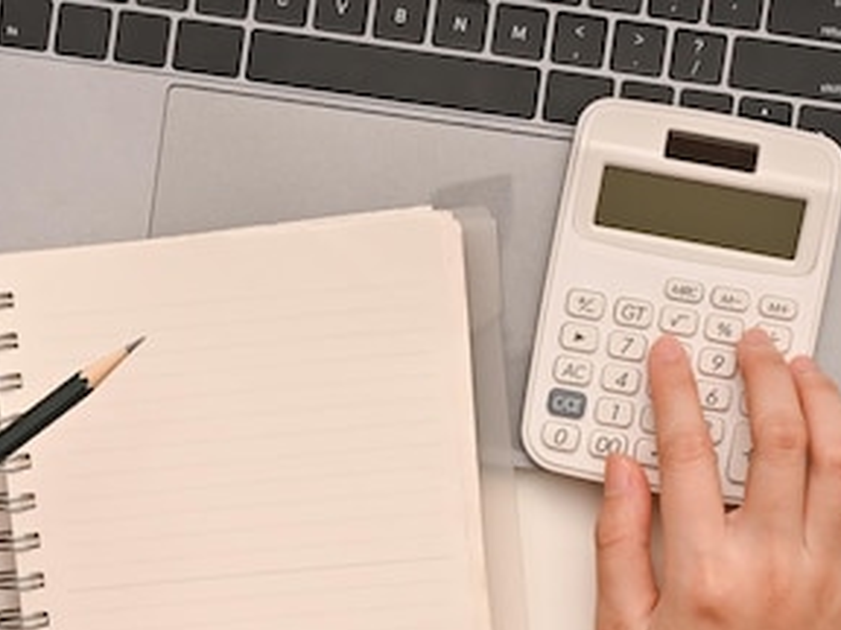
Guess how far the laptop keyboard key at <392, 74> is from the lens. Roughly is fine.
80 centimetres.
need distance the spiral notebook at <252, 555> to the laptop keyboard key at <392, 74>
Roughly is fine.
16 centimetres.
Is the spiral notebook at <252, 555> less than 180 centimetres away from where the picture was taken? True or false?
True.
